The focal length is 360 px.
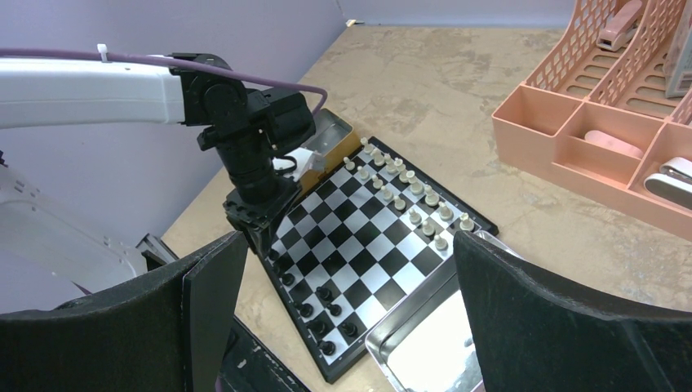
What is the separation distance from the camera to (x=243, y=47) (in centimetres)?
79.0

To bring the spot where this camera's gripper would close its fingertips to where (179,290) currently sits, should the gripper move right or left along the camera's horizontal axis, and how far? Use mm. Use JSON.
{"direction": "left", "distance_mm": 44}

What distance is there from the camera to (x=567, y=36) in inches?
18.61

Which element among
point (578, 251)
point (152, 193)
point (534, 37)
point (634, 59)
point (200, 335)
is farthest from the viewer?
point (152, 193)

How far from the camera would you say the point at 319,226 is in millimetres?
562

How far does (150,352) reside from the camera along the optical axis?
80 mm

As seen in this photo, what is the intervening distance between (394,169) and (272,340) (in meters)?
0.311

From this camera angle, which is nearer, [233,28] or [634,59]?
[634,59]

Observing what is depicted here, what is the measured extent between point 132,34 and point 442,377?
74.5cm

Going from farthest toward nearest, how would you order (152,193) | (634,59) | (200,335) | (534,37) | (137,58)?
(152,193)
(534,37)
(634,59)
(137,58)
(200,335)

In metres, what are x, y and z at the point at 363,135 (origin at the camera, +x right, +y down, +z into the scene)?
(0.020, -0.123, 0.663)

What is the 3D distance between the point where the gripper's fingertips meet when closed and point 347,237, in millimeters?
380

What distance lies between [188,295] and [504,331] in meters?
0.089

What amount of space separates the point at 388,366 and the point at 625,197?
1.073 ft

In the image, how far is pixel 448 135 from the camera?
0.578m

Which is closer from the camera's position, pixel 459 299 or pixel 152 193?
pixel 459 299

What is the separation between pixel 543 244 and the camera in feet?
1.388

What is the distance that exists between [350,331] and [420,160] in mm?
288

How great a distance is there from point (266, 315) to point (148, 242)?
0.387 meters

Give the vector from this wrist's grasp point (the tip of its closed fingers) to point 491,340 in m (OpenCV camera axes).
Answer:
(0.045, 0.028, -0.039)

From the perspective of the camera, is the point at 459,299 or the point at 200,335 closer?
the point at 200,335

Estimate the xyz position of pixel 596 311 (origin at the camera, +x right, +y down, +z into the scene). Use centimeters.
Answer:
(4.5, 2.0, 6.5)

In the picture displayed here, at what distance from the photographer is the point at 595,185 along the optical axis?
406 millimetres

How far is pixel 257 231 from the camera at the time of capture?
48.0cm

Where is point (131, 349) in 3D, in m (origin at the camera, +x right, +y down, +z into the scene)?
(-0.046, 0.031, 0.073)

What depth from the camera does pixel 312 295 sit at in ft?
1.628

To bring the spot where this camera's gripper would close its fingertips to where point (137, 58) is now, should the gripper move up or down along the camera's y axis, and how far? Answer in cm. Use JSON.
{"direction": "up", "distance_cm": 15.3}
